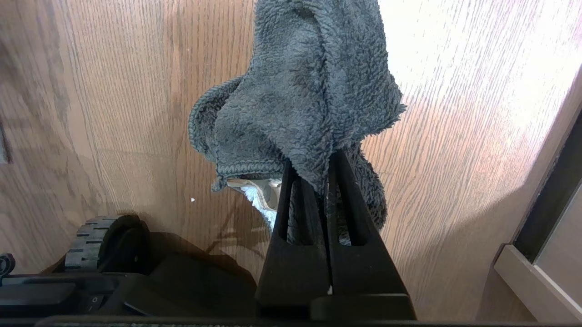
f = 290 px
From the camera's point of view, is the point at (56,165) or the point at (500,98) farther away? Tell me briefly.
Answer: The point at (56,165) sits farther back.
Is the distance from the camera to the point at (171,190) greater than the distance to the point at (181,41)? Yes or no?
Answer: yes
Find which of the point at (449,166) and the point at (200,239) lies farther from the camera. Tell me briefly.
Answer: The point at (200,239) is the more distant one.
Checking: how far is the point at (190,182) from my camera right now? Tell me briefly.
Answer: It's roughly 20.1 inches from the lens.
